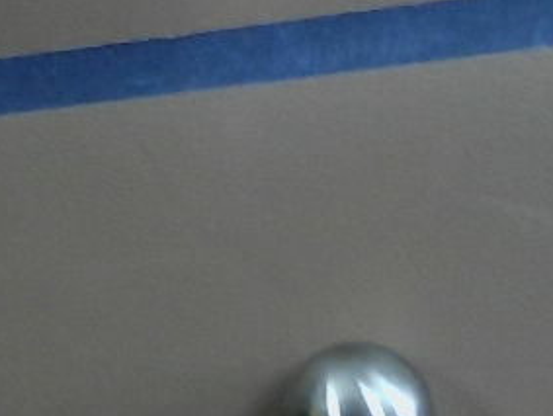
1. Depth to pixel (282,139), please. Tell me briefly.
It's roughly 154 millimeters from the lens.
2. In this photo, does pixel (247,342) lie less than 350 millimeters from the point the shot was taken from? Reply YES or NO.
YES
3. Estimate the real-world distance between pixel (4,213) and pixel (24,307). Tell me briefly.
Best guess: 17 millimeters.
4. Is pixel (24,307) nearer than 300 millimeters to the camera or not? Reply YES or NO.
YES
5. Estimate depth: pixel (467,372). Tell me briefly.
158 millimeters, roughly.
